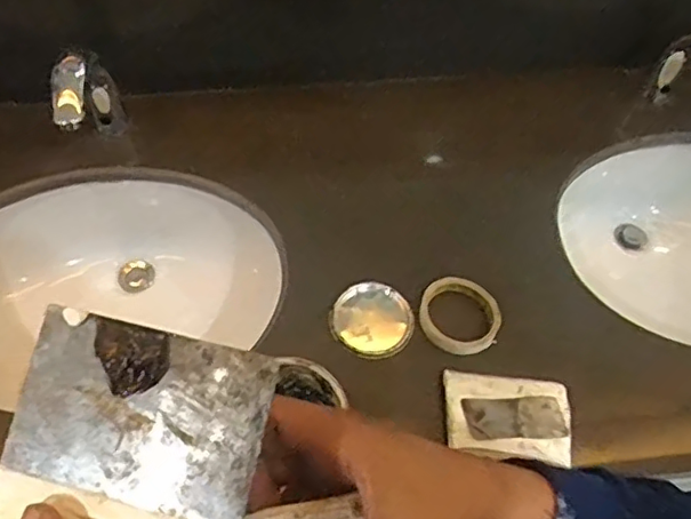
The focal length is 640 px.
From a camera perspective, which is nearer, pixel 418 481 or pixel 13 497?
pixel 13 497

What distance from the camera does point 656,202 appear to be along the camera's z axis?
1079mm

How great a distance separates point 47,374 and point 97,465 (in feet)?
0.125

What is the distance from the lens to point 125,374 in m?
0.222

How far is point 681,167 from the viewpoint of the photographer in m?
1.046

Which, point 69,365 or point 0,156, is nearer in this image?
point 69,365

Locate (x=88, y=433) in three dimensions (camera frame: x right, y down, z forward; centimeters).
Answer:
(-9.1, 6.2, 22.6)

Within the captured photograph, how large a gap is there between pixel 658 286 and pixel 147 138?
790 mm

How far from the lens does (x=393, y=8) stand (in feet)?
2.814

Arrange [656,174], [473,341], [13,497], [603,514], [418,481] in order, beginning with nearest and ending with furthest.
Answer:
1. [13,497]
2. [418,481]
3. [603,514]
4. [473,341]
5. [656,174]

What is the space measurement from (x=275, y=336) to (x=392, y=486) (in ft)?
2.245

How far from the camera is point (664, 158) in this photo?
1.033 m

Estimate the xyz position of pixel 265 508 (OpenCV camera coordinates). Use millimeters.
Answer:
(-36, 111, 285)

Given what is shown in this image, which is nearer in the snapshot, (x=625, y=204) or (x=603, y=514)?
(x=603, y=514)

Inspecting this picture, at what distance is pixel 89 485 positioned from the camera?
22.1cm

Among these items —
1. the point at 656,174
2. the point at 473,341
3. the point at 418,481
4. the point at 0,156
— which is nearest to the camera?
the point at 418,481

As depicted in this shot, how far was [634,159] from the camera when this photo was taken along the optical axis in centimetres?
105.0

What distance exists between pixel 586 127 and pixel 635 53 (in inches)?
8.02

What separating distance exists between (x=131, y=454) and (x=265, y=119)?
0.718 meters

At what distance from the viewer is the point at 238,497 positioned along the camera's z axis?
0.721 feet

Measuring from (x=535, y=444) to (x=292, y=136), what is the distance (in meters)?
0.508

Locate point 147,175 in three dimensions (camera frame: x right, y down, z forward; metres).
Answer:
(-0.261, -0.111, 0.841)

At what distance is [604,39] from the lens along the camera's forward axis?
102.9cm
